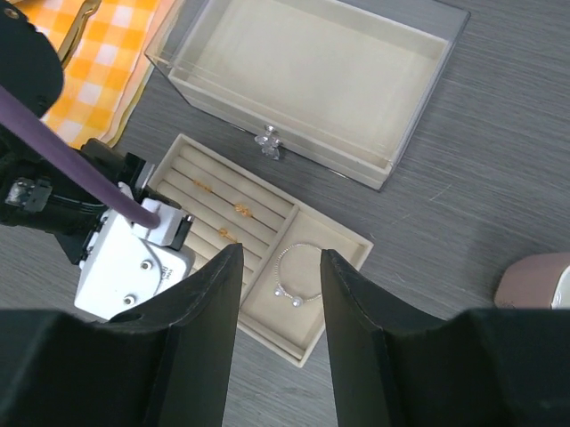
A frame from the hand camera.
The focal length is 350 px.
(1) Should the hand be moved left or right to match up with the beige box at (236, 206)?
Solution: left
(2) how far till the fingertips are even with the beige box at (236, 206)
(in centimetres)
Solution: 14.9
